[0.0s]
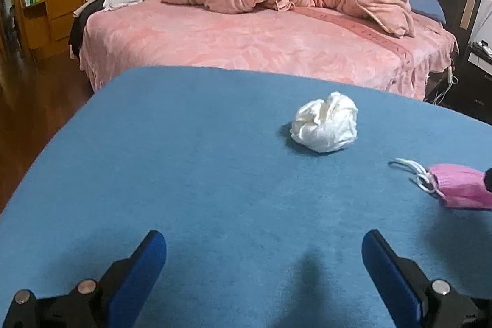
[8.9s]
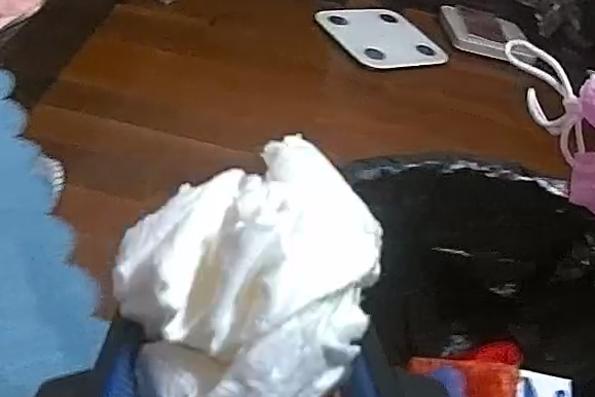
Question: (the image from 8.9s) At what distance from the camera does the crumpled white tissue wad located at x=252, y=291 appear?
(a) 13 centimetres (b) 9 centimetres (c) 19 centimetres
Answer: b

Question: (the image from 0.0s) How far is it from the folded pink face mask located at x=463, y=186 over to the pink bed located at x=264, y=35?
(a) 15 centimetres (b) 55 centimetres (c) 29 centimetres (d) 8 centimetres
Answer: b

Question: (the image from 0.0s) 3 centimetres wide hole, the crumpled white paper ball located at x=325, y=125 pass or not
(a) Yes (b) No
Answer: b

